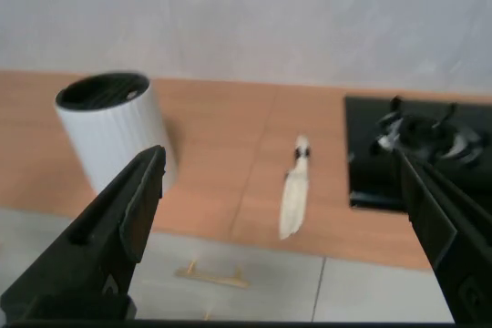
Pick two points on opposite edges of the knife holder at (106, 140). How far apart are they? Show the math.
Physical span ≈ 13.8 cm
Edges: (75, 151), (162, 121)
Span in the image = √((162 - 75)² + (151 - 121)²) = 92 px
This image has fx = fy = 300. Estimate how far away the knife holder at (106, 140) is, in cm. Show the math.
Depth = focal length · physical span / span in the image = 300 · 13.8 / 92 = 45.0 cm
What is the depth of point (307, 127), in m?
0.733
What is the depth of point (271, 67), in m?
0.915
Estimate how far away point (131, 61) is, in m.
0.997
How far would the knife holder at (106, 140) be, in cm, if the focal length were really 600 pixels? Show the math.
Depth = focal length · physical span / span in the image = 600 · 13.8 / 92 = 90.0 cm
